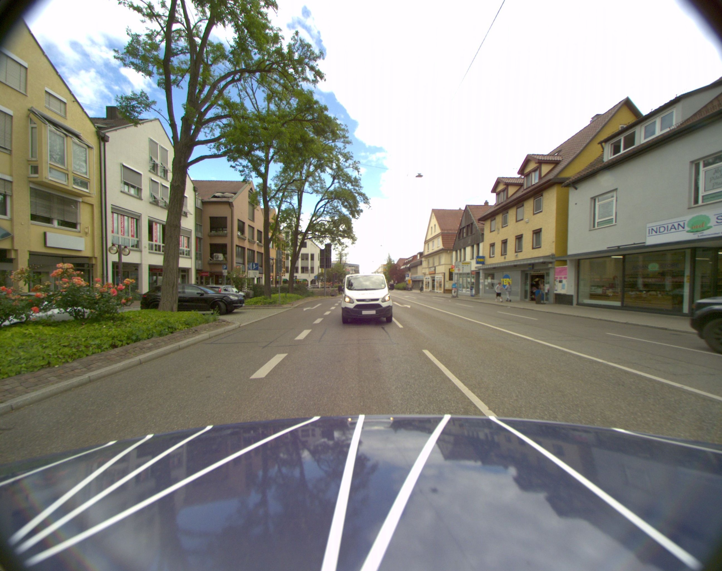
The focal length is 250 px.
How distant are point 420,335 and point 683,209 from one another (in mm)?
13118

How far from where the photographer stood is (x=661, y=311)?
12332 millimetres

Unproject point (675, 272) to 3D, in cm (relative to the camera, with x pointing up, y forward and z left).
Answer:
(99, 1617, -1997)

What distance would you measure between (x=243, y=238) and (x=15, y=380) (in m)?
31.8

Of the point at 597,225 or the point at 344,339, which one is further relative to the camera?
the point at 597,225

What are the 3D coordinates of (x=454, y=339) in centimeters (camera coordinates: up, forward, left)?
(-149, 742, -268)

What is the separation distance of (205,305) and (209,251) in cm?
2153

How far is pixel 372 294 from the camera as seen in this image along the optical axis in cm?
947

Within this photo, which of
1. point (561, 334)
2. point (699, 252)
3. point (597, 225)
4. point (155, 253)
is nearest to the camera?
point (561, 334)

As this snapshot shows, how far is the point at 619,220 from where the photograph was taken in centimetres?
1349

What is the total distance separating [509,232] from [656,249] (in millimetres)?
13244

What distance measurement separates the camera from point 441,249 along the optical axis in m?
41.6

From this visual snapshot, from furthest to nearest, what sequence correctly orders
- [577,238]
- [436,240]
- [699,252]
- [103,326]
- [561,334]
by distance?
[436,240] > [577,238] > [699,252] > [561,334] > [103,326]

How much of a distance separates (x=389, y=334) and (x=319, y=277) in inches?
1983

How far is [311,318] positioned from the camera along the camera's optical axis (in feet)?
40.8

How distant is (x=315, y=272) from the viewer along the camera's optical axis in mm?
66220

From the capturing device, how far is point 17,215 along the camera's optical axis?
13.1 m

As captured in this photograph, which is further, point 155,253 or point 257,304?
point 155,253

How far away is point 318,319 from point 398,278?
225 ft

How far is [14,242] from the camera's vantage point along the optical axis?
12978 mm

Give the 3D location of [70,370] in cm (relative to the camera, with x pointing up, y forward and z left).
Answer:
(-144, 448, 517)

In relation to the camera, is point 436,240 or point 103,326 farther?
point 436,240

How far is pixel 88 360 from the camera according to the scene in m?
4.90
